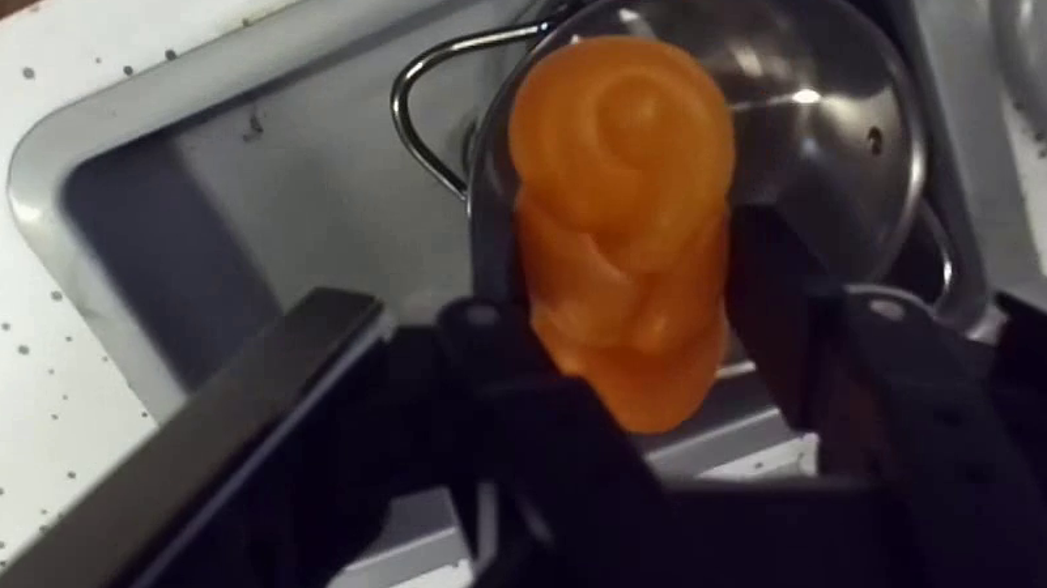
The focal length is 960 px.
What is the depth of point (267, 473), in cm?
9.6
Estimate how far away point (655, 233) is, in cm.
14.4
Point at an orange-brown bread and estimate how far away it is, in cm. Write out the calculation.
Location: (624, 211)
Opposite edges: (518, 235), (728, 235)
Span in pixels = 728 - 518 = 210 px
True span ~ 3.3 cm
Distance = focal length * true span / span in pixels = 960 * 3.3 / 210 = 15.1 cm
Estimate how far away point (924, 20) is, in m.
0.249
